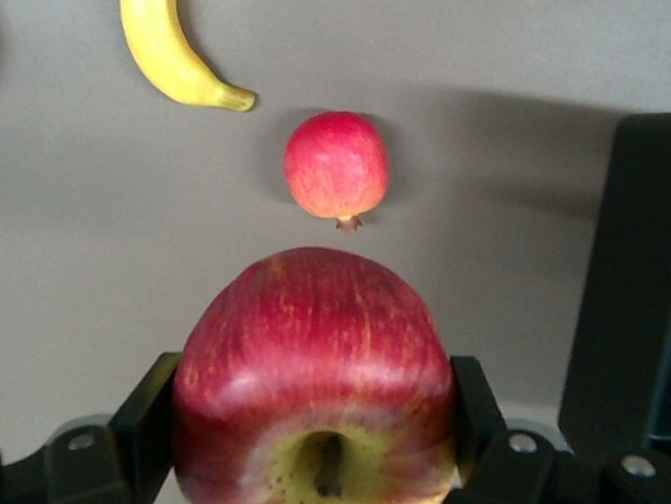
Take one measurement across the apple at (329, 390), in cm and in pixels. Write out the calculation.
Actual size ≈ 6.3 cm
Endpoints: (174, 390), (454, 390)
Apparent size = 454 - 174 = 280 px
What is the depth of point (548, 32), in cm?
44.4
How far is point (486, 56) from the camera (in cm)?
44.8
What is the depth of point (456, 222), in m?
0.477
